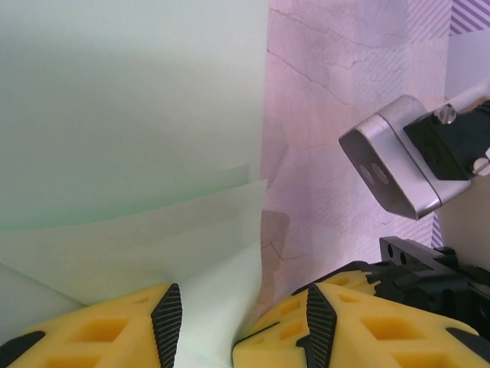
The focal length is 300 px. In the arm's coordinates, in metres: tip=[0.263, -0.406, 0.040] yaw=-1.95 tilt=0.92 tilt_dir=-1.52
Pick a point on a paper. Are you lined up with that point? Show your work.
Paper: at (131, 115)
Spot straight below the gripper: (196, 280)
Offset right in the image ≈ -0.023 m
Offset up in the image ≈ 0.054 m
Image right, in the arm's axes = (cos(yaw), sin(yaw)) = (cos(-1.95), sin(-1.95)) = (-0.370, -0.929)
Image up, in the arm's axes = (-sin(yaw), cos(yaw)) = (0.929, -0.370)
Move = offset right × image right + offset up × image up = -0.023 × (-0.370, -0.929) + 0.054 × (0.929, -0.370) = (0.059, 0.001) m
New position = tip + move = (0.263, -0.406) + (0.059, 0.001) = (0.322, -0.405) m
Length of the move = √(0.059² + 0.001²) = 0.059 m
Lined up (within 0.02 m)? 0.059 ≥ 0.02, so no
